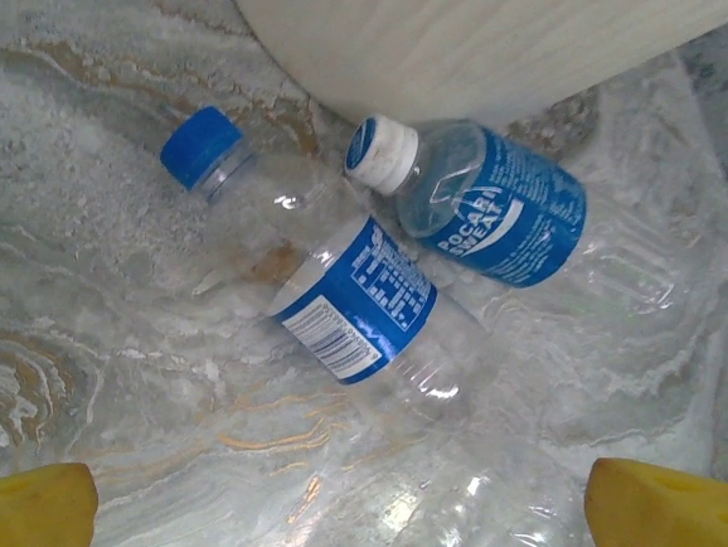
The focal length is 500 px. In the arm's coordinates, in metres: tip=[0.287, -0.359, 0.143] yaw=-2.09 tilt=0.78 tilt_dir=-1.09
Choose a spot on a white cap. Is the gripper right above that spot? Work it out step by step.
White cap: pixel (379, 158)
Going straight down, the gripper lands at: (193, 439)
Gap right in the picture: about 0.061 m
Gap up in the picture: about 0.117 m
Picture right, in the arm's axes = (cos(yaw), sin(yaw)) = (cos(-2.09), sin(-2.09)) = (-0.496, -0.868)
Picture up, in the arm's axes = (-sin(yaw), cos(yaw)) = (0.868, -0.496)
Move = gap right * picture right + gap up * picture up = 0.061 * (-0.496, -0.868) + 0.117 * (0.868, -0.496) = (0.071, -0.111) m
New position = tip + move = (0.287, -0.359) + (0.071, -0.111) = (0.358, -0.470) m
Distance to move = sqrt(0.071^2 + (-0.111)^2) = 0.132 m
Lined up (within 0.02 m)? 0.132 >= 0.02, so no
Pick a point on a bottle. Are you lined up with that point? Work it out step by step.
Bottle: pixel (290, 226)
Going straight down, the gripper lands at: (193, 439)
Gap right in the picture: about 0.021 m
Gap up in the picture: about 0.080 m
Picture right, in the arm's axes = (cos(yaw), sin(yaw)) = (cos(-2.09), sin(-2.09)) = (-0.496, -0.868)
Picture up, in the arm's axes = (-sin(yaw), cos(yaw)) = (0.868, -0.496)
Move = gap right * picture right + gap up * picture up = 0.021 * (-0.496, -0.868) + 0.080 * (0.868, -0.496) = (0.059, -0.058) m
New position = tip + move = (0.287, -0.359) + (0.059, -0.058) = (0.346, -0.417) m
Distance to move = sqrt(0.059^2 + (-0.058)^2) = 0.083 m
Lined up (within 0.02 m)? 0.083 >= 0.02, so no
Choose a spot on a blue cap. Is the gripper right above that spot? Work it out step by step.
Blue cap: pixel (208, 135)
Going straight down, the gripper lands at: (193, 439)
Gap right in the picture: about -0.011 m (measured parallel to the ground, though from here the point appears right of the landing spot)
Gap up in the picture: about 0.109 m
Picture right, in the arm's axes = (cos(yaw), sin(yaw)) = (cos(-2.09), sin(-2.09)) = (-0.496, -0.868)
Picture up, in the arm's axes = (-sin(yaw), cos(yaw)) = (0.868, -0.496)
Move = gap right * picture right + gap up * picture up = -0.011 * (-0.496, -0.868) + 0.109 * (0.868, -0.496) = (0.100, -0.045) m
New position = tip + move = (0.287, -0.359) + (0.100, -0.045) = (0.387, -0.404) m
Distance to move = sqrt(0.100^2 + (-0.045)^2) = 0.110 m
Lined up (within 0.02 m)? 0.110 >= 0.02, so no
